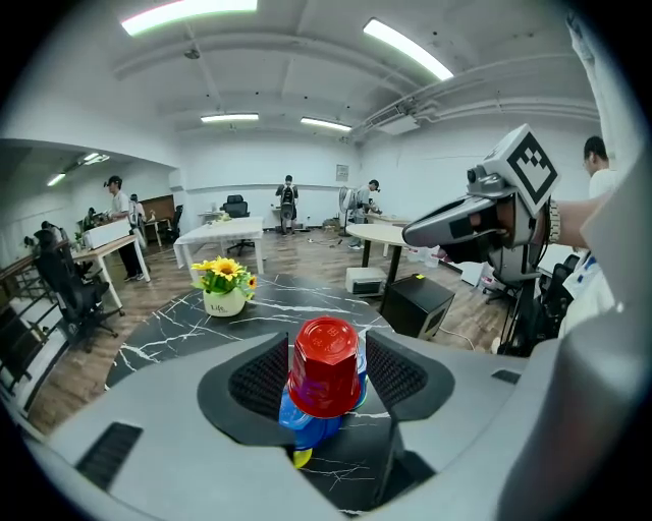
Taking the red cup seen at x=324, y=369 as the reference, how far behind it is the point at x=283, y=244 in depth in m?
about 3.58 m
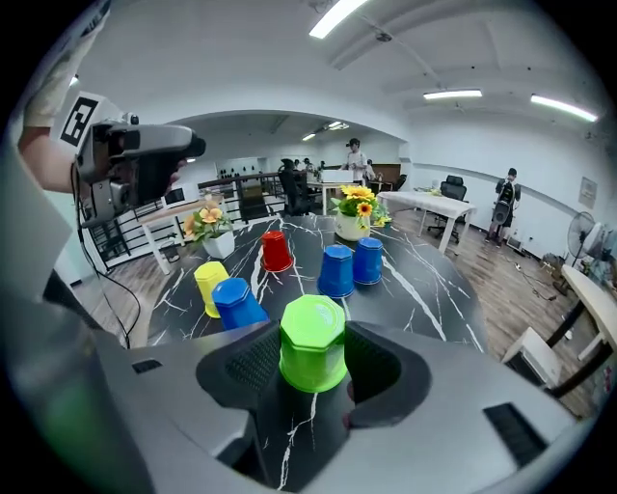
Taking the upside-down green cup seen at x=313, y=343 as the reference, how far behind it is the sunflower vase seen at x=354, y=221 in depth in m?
about 0.33 m
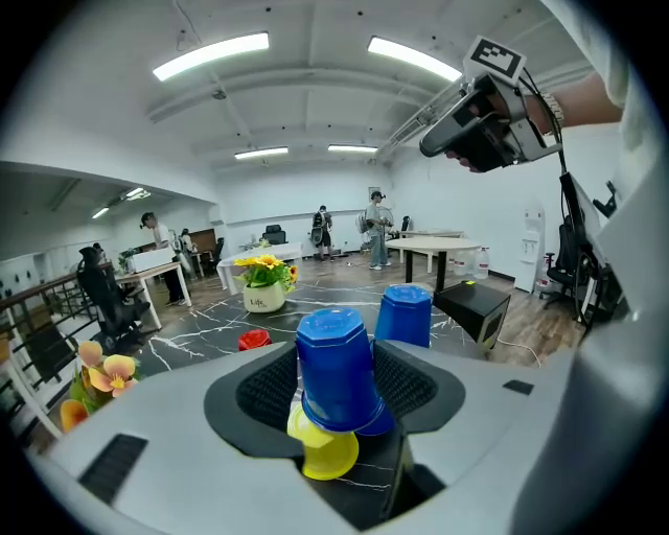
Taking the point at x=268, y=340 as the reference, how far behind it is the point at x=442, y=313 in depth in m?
about 0.14 m
